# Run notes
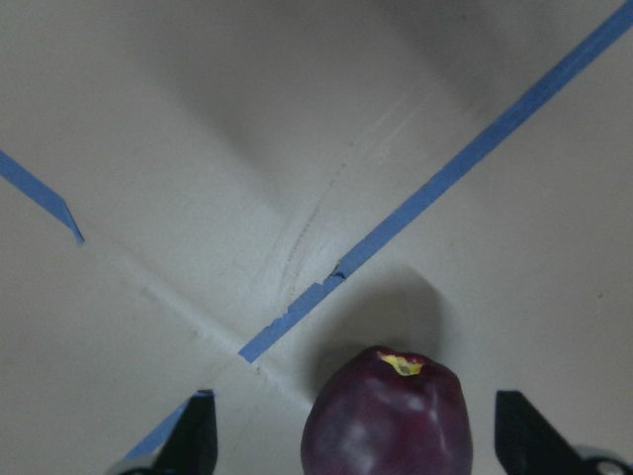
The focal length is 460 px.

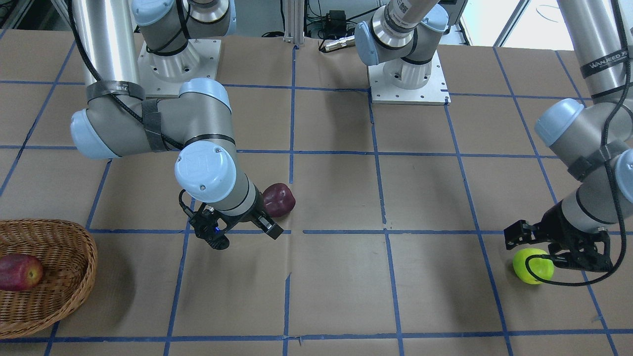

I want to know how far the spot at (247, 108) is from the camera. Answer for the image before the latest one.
0.195 m
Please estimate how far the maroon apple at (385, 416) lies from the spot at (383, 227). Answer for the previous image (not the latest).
0.084 m
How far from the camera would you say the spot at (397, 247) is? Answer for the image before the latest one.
0.223 m
